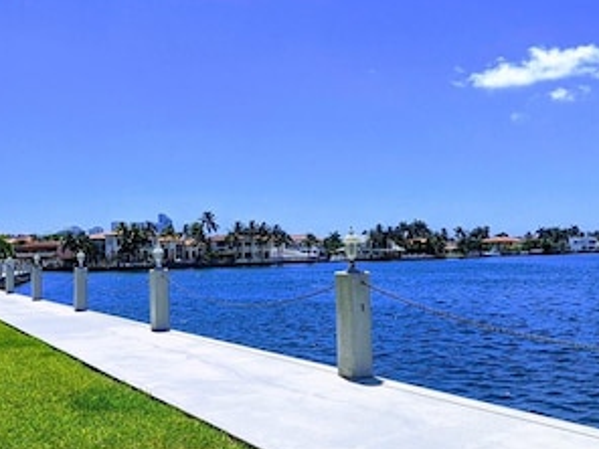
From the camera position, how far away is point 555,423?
19.6 ft

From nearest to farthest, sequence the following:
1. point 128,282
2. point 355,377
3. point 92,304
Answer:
point 355,377, point 92,304, point 128,282

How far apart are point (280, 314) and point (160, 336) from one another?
9.83 m

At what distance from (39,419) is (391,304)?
21.0 metres

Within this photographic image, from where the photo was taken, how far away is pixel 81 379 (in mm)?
8603

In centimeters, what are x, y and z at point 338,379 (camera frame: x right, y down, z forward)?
(46, 191, 811)

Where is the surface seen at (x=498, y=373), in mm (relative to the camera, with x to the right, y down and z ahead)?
(3295, 2504, 11252)

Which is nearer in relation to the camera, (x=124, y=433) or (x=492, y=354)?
(x=124, y=433)

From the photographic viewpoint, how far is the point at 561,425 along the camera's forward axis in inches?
233

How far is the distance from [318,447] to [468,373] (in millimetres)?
6527

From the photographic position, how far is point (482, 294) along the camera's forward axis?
34727 millimetres

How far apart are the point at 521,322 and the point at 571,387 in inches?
404

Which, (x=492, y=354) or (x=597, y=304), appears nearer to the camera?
(x=492, y=354)

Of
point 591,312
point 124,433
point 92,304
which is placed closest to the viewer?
point 124,433

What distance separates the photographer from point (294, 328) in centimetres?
1796

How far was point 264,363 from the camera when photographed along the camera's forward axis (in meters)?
9.49

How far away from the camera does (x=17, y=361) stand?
1023 cm

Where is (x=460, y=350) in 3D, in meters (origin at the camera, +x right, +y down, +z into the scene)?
(3.24, 2.60, 13.69)

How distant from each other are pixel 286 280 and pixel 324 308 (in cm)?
4189

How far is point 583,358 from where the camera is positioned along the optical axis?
12.5 m

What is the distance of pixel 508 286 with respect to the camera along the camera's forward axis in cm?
4256

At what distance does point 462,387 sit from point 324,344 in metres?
4.81
